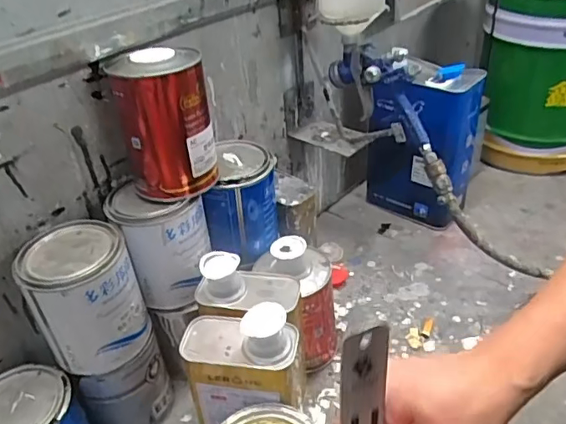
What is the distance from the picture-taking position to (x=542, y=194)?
1017 millimetres

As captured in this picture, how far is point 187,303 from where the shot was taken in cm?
63.0

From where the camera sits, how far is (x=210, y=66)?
685 mm

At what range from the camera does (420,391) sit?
0.335 meters

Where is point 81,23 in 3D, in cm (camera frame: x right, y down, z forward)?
(-19.8, -18.6, 51.2)

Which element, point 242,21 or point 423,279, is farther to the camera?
point 423,279

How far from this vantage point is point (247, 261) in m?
0.700

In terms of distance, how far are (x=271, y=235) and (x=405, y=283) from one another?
0.273 m

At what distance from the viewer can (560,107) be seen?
98.5 cm

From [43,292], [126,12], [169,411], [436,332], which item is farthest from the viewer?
[436,332]

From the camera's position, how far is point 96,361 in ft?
1.823

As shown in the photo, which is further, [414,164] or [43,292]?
[414,164]

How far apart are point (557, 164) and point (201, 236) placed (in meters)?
0.802

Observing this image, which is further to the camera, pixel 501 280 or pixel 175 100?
pixel 501 280

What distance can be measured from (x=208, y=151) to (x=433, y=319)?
425 millimetres

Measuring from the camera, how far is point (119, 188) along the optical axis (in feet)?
2.055

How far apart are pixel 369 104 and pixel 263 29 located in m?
0.184

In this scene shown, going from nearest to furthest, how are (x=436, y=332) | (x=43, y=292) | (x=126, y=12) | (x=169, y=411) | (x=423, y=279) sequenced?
(x=43, y=292), (x=126, y=12), (x=169, y=411), (x=436, y=332), (x=423, y=279)

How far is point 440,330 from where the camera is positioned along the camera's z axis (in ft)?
2.464

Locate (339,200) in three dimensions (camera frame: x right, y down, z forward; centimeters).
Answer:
(11.2, -2.3, 104.4)

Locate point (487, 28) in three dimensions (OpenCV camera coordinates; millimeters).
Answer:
(403, -361, 1023)

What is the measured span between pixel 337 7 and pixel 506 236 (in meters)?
0.515

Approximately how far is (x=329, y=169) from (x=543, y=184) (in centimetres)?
43.3
